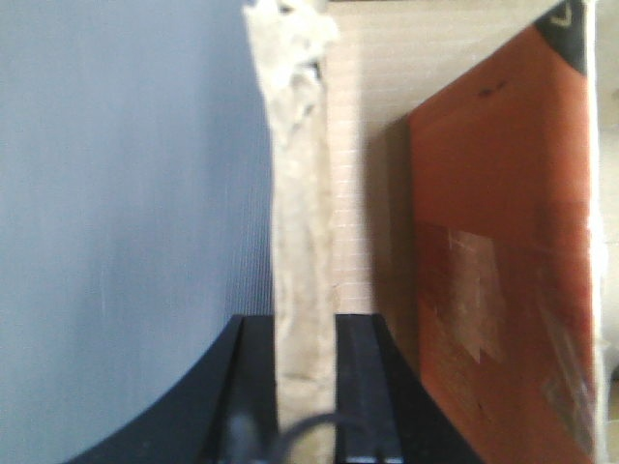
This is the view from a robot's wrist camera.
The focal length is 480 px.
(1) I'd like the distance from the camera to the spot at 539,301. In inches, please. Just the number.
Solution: 5
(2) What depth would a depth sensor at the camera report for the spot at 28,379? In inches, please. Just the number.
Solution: 12
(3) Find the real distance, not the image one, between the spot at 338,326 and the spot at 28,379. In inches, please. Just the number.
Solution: 12
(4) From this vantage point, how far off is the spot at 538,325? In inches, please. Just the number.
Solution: 5
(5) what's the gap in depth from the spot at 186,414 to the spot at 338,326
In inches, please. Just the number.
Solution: 1
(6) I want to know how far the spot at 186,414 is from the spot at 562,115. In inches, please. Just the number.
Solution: 4
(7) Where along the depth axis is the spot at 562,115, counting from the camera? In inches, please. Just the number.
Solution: 4
